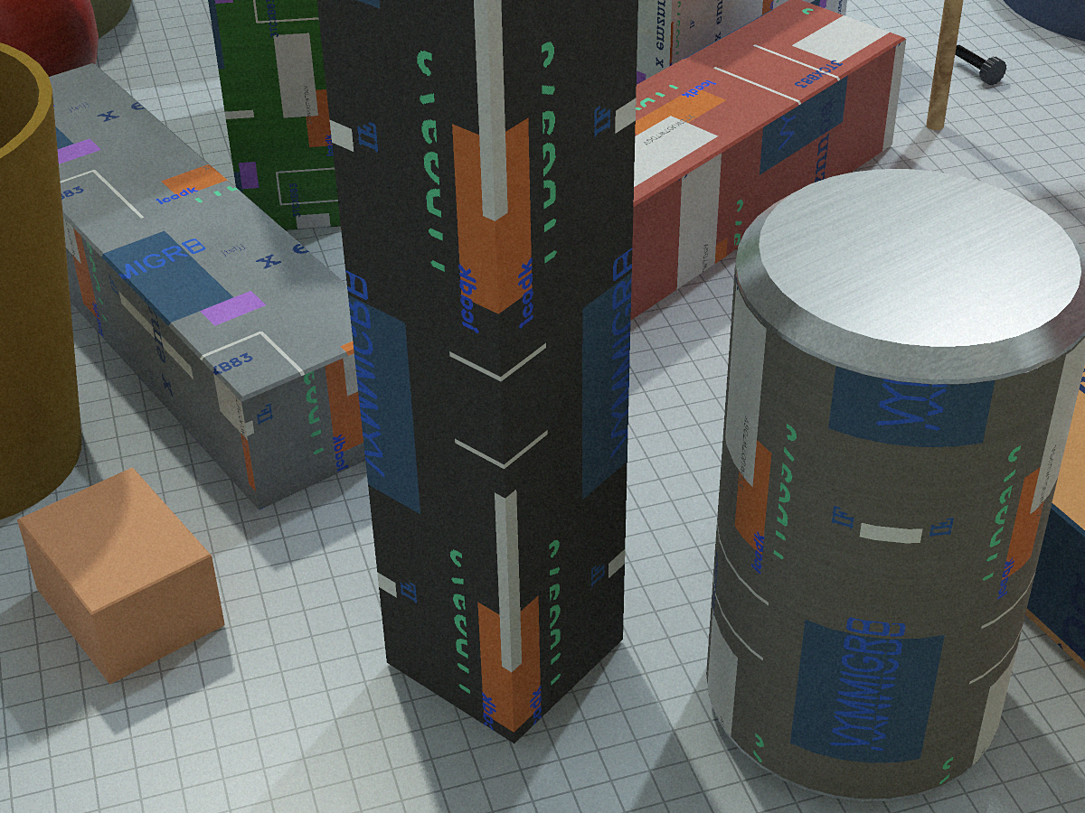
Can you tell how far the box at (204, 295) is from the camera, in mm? 448 mm
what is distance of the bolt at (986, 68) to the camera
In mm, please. 603 mm
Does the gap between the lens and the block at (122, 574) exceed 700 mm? no
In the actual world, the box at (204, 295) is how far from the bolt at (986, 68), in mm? 306 mm
